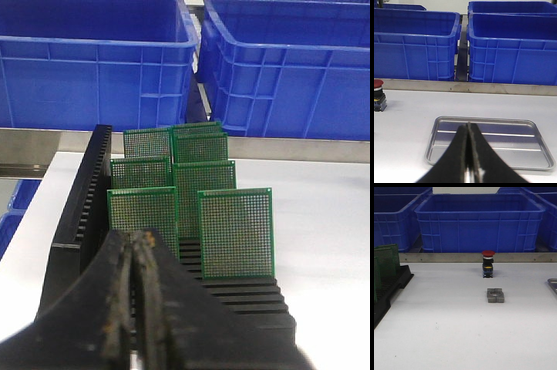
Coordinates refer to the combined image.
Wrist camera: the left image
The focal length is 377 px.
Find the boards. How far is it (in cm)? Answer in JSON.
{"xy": [234, 232], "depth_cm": 31.9}
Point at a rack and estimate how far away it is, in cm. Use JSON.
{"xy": [67, 266], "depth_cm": 25.8}
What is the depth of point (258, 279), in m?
0.32
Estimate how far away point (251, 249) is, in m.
0.32
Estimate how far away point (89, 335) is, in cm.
6.0
